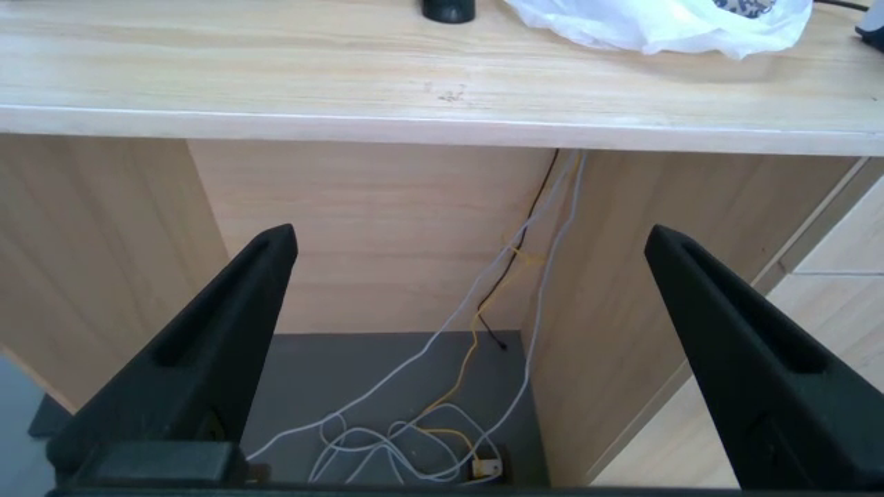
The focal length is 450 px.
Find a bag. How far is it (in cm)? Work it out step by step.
Position in the image: (741, 28)
Endpoints: (551, 29), (803, 29)
Apparent size = 803 − 551 = 252 px
Actual size ≈ 20.4 cm
Depth = focal length × actual size / apparent size = 450 × 20.4 / 252 = 36.4 cm
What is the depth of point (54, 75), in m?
0.308
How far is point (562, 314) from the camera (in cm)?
94.4
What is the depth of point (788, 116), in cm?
32.9
